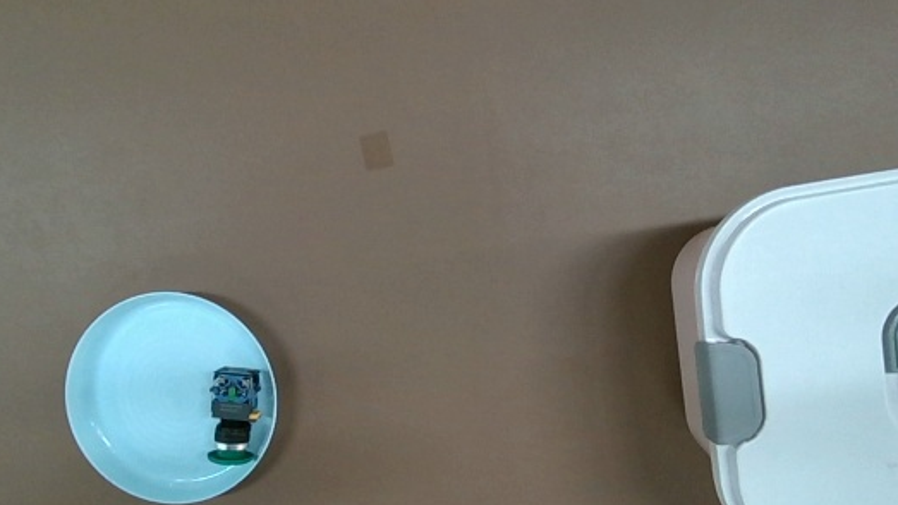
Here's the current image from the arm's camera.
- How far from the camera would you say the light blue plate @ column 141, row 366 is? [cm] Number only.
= 58
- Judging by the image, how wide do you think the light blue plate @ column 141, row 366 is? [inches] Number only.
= 7
